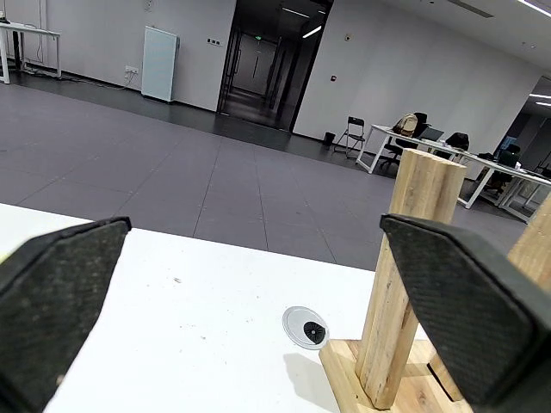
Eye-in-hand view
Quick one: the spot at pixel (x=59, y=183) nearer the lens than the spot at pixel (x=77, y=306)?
no
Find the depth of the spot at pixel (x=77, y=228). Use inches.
Somewhere near 3 inches.
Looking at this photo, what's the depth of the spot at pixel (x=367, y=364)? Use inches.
Depth: 10 inches.
